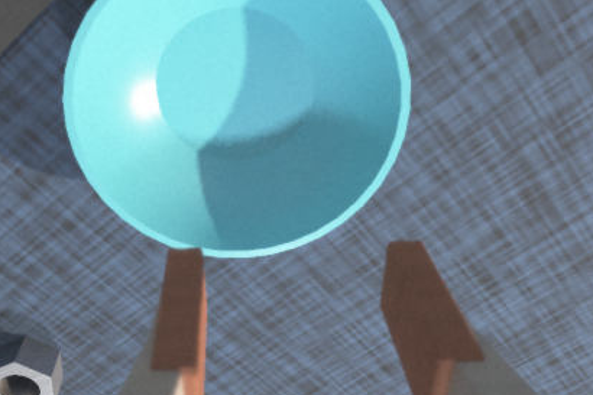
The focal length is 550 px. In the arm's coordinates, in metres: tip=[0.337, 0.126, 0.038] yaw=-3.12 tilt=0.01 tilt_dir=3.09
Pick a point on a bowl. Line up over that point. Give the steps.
Bowl: at (236, 93)
Where the gripper would land: (261, 103)
Offset right in the picture: about -0.009 m
Offset up in the picture: about 0.004 m
Picture right, in the arm's axes = (cos(yaw), sin(yaw)) = (cos(-3.12), sin(-3.12)) = (-1.000, -0.022)
Picture up, in the arm's axes = (-sin(yaw), cos(yaw)) = (0.022, -1.000)
Move = offset right * picture right + offset up * picture up = -0.009 * (-1.000, -0.022) + 0.004 * (0.022, -1.000) = (0.009, -0.004) m
Goal = tip + move = (0.337, 0.126) + (0.009, -0.004) = (0.346, 0.122) m
Distance to move = sqrt(0.009^2 + (-0.004)^2) = 0.010 m
Lined up already (within 0.02 m)? 0.010 < 0.02, so yes
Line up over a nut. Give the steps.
Nut: at (28, 363)
Where the gripper would land: (261, 103)
Offset right in the picture: about -0.110 m
Offset up in the picture: about -0.122 m
Picture right, in the arm's axes = (cos(yaw), sin(yaw)) = (cos(-3.12), sin(-3.12)) = (-1.000, -0.022)
Picture up, in the arm's axes = (-sin(yaw), cos(yaw)) = (0.022, -1.000)
Move = offset right * picture right + offset up * picture up = -0.110 * (-1.000, -0.022) + (-0.122) * (0.022, -1.000) = (0.107, 0.124) m
Goal = tip + move = (0.337, 0.126) + (0.107, 0.124) = (0.444, 0.250) m
Distance to move = sqrt(0.107^2 + 0.124^2) = 0.164 m
Lined up already (within 0.02 m)? 0.164 >= 0.02, so no
